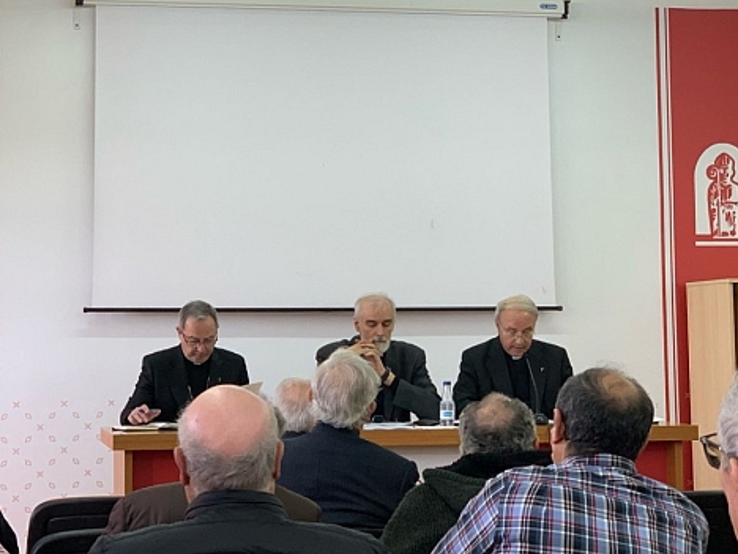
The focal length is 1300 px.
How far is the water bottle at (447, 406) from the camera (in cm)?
634.4
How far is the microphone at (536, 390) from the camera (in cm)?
660.5
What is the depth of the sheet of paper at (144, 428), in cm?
569.5
